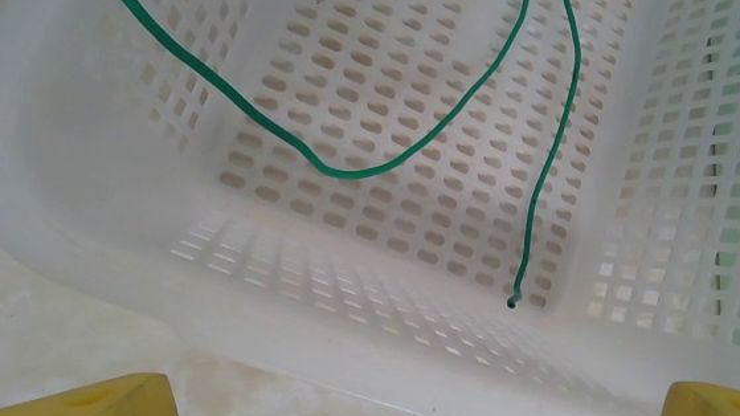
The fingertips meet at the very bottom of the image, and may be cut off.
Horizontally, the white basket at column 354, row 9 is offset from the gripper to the left.
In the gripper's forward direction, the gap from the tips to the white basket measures 7.8 in.
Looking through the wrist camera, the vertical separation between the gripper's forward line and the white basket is 2.0 in up.
